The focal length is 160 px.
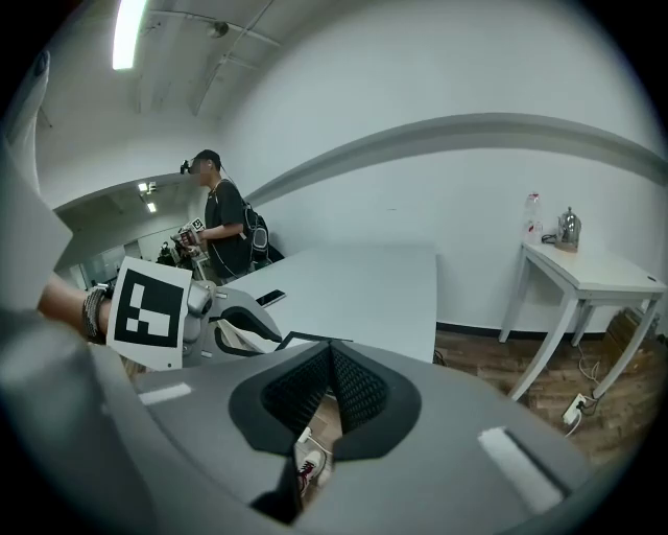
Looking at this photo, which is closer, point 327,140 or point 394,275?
point 394,275

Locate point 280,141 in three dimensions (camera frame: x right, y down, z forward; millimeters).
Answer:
(-482, -1081, 1113)

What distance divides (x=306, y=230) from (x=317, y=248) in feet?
1.079

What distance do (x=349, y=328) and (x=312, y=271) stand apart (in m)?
0.452

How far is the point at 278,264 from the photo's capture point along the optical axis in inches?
38.87

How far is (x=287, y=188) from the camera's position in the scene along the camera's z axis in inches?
57.07

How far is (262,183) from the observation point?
1.441 metres

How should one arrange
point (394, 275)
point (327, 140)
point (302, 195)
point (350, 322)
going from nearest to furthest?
1. point (350, 322)
2. point (394, 275)
3. point (327, 140)
4. point (302, 195)

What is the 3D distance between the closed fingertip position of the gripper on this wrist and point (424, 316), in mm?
306

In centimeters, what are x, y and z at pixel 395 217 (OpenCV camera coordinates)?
(39.5, -32.5, 99.4)

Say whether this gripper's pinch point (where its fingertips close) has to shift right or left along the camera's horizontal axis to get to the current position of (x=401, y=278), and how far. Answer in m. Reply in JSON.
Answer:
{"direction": "right", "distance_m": 0.235}

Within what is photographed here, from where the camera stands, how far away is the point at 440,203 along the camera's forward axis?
794mm

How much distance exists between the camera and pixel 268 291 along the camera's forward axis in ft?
2.001

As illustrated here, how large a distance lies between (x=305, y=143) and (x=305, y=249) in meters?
0.969

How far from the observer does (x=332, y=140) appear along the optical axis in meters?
0.882

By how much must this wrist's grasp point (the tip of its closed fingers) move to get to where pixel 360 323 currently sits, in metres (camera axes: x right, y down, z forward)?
(0.064, 0.078, 0.243)

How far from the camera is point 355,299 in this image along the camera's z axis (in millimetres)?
455

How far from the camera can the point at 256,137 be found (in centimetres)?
125.6

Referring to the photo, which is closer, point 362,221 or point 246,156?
point 362,221

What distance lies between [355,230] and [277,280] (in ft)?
2.417

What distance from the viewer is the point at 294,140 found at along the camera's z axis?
1037 mm

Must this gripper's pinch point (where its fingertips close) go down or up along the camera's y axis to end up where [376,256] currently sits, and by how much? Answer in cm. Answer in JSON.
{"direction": "up", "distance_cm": 10.6}

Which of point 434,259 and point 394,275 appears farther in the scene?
point 434,259

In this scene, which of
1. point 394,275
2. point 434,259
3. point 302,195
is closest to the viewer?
point 394,275

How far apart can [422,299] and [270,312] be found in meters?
0.438

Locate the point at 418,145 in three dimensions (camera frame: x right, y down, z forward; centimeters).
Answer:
(48.3, -71.1, 73.3)

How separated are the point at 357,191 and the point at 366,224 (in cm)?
24.6
